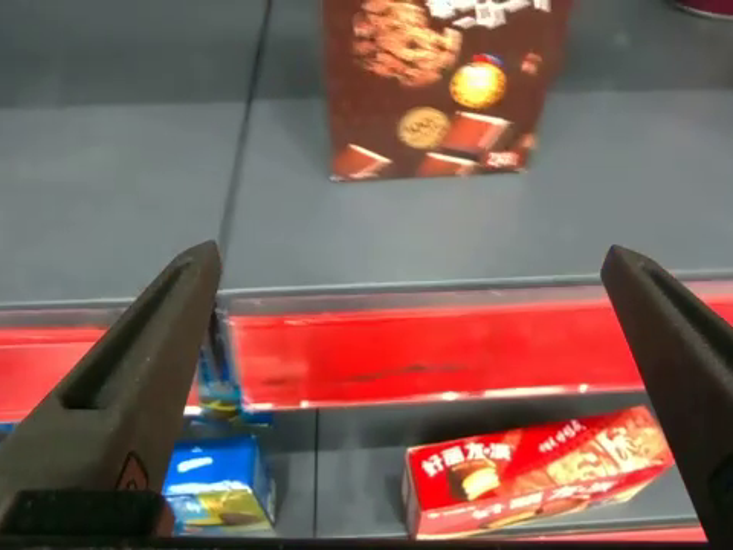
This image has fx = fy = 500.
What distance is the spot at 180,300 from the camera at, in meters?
Around 0.10 m.
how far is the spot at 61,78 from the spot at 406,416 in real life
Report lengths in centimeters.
Around 45 cm.
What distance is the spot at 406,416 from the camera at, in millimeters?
Around 566 mm.
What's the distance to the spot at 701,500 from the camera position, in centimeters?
Around 8 cm.
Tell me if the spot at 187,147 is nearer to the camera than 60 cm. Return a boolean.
True
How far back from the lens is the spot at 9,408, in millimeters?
Around 194 mm.
